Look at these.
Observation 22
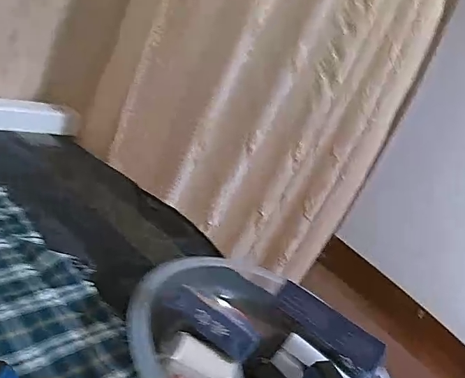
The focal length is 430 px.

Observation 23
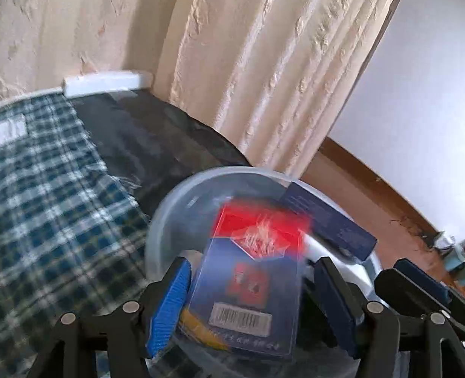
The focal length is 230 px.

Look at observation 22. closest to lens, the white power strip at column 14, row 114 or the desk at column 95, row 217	desk
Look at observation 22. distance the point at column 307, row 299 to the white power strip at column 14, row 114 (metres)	0.403
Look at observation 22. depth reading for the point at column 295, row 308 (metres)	0.320
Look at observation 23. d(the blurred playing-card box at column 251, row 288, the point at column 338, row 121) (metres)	2.512
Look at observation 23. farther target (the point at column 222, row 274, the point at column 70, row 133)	point at column 70, row 133
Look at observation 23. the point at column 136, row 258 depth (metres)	0.167
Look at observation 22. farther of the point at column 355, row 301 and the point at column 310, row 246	point at column 355, row 301
